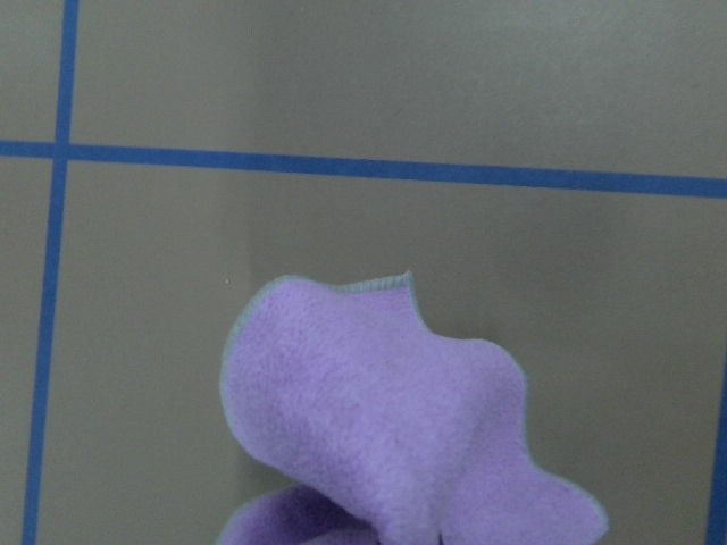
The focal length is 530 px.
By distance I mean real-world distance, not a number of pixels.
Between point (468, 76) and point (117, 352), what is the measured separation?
10.83 inches

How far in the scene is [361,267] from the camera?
31.3 cm

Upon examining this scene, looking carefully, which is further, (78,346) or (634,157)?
(78,346)

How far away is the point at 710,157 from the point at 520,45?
4.73 inches

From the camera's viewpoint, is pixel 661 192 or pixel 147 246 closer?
pixel 661 192

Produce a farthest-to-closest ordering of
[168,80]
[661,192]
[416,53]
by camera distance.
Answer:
[168,80]
[416,53]
[661,192]

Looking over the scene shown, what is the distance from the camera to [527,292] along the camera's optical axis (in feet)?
0.979

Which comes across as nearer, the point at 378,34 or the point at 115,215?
the point at 378,34

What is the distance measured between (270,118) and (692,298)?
262 millimetres

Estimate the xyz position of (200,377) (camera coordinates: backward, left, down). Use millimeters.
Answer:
(-328, 102, 67)

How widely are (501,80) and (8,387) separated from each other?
14.53 inches

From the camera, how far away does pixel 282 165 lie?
32.0cm

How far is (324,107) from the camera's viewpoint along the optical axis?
31.7cm

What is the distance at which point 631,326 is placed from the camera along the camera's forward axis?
0.952ft

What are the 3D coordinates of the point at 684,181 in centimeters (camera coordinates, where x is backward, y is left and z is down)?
(-28.6, -17.4, -4.9)

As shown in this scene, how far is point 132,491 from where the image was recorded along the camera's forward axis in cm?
33.4

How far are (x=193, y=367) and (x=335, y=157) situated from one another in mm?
157

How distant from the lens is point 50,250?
34.3cm

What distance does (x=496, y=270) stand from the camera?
0.987 feet

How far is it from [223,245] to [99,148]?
0.105 m

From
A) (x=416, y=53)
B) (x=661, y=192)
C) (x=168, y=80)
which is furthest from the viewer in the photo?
(x=168, y=80)

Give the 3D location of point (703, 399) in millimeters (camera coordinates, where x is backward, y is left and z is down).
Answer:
(-285, -184, 70)

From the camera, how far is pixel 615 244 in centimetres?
29.2
